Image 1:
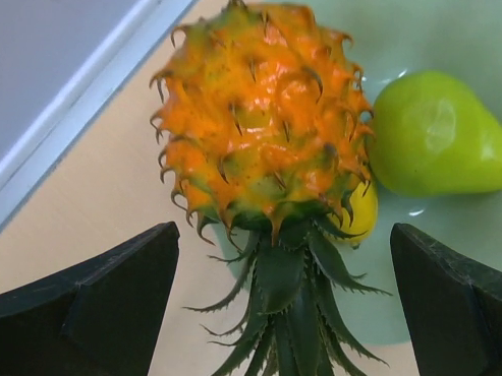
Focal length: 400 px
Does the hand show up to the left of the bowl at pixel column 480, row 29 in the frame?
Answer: Yes
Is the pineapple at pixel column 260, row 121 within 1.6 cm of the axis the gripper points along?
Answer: No
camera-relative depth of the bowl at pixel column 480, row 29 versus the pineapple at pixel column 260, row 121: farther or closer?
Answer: Farther
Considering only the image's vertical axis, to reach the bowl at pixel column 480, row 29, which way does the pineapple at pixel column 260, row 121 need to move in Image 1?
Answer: Up
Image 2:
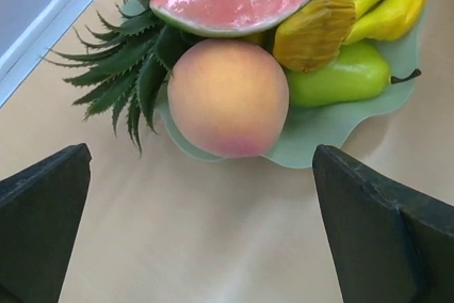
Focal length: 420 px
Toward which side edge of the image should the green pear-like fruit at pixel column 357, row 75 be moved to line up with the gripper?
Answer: Left
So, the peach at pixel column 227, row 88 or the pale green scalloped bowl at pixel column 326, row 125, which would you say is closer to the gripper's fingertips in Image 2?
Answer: The peach
